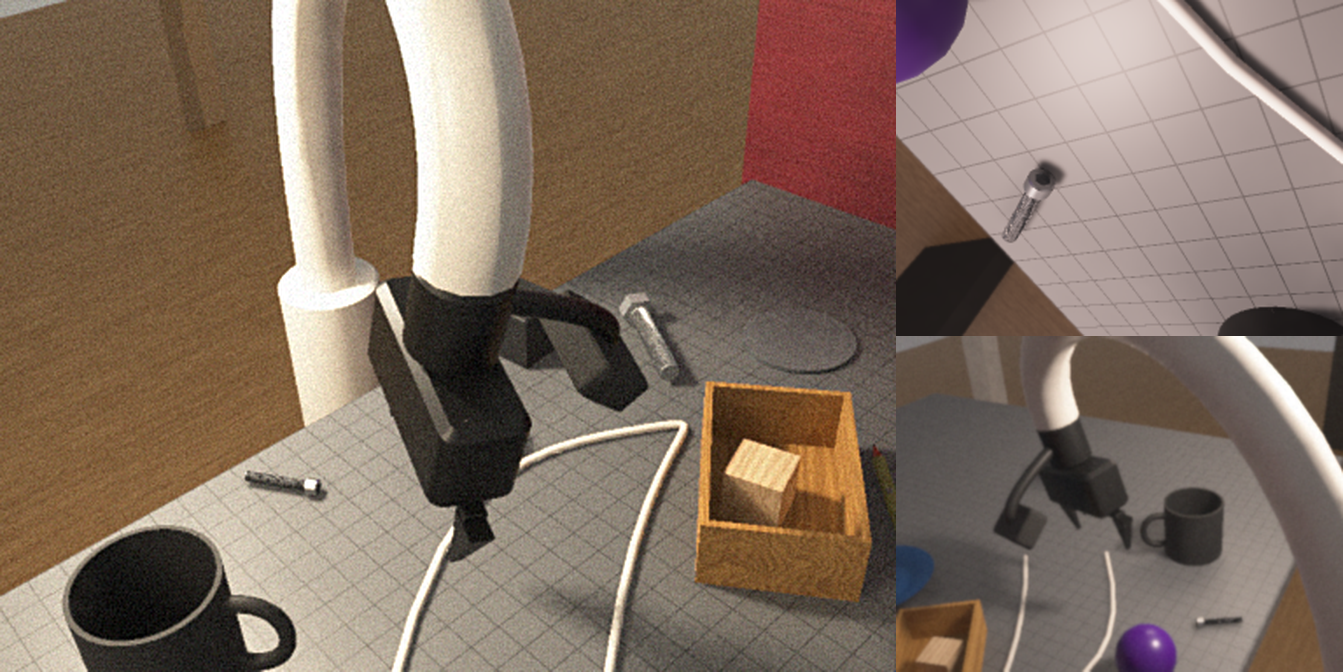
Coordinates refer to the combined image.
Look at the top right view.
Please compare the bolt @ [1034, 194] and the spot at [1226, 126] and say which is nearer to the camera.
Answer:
The spot at [1226, 126] is nearer the lens.
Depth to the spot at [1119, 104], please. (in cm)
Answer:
Around 19.3cm.
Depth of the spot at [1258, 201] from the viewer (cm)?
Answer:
Its depth is about 19.6cm.
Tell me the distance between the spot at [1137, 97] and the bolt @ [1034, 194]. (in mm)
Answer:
71mm or so.
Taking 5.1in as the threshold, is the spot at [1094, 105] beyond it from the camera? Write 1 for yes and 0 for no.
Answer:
1
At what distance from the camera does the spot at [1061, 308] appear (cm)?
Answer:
Maybe 31.4cm.
